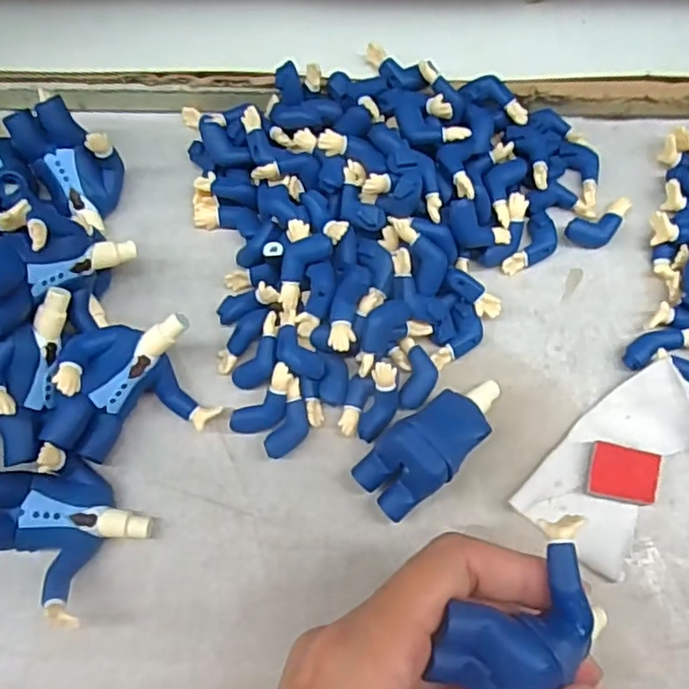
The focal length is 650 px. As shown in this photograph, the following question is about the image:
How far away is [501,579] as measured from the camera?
168 millimetres

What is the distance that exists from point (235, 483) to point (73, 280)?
8.8 centimetres

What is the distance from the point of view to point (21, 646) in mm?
205

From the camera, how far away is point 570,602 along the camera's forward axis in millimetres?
164

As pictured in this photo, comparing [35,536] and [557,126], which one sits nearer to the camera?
[35,536]

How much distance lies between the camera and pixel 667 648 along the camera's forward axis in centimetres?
20.5

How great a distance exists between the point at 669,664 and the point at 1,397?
22.4cm

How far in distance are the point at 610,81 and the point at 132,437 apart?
22.5 cm

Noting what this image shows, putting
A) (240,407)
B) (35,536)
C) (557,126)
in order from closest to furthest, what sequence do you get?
1. (35,536)
2. (240,407)
3. (557,126)

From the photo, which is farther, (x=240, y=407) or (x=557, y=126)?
(x=557, y=126)

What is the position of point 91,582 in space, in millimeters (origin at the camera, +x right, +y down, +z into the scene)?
(-82, 78, 211)

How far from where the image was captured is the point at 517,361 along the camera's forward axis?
0.236 meters

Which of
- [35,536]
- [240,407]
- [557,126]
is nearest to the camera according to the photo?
[35,536]

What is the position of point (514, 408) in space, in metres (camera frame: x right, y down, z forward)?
(0.060, 0.023, 0.230)

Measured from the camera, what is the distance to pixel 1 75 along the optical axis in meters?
0.251

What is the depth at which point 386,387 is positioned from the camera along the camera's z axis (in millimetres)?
218

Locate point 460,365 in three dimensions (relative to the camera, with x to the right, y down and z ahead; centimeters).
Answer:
(4.2, 0.7, 23.4)

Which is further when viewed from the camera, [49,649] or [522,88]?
[522,88]

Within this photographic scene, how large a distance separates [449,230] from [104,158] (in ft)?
0.429

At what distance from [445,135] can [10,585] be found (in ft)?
0.697

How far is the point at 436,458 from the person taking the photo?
0.662 ft

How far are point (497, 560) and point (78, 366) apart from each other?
0.137 meters

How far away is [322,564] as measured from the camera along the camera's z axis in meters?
0.213
